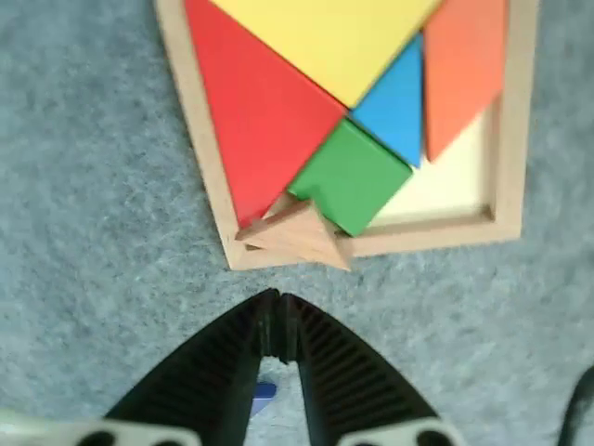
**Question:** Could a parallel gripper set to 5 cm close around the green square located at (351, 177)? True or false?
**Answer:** true

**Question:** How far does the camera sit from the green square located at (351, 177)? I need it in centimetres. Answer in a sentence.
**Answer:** The green square located at (351, 177) is at a depth of 16.0 cm.

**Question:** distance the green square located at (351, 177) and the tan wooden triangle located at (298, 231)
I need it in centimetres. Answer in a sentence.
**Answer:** The green square located at (351, 177) and the tan wooden triangle located at (298, 231) are 3.0 cm apart.

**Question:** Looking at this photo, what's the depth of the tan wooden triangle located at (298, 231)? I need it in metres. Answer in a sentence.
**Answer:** The camera is separated from the tan wooden triangle located at (298, 231) by 0.168 m.

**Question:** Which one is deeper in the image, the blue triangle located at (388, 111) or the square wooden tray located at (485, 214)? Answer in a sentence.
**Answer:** In this photo, of the square wooden tray located at (485, 214) and the blue triangle located at (388, 111), the more distant one is the square wooden tray.

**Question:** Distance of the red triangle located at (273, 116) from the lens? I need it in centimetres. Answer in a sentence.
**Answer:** The depth of the red triangle located at (273, 116) is 15.2 cm.

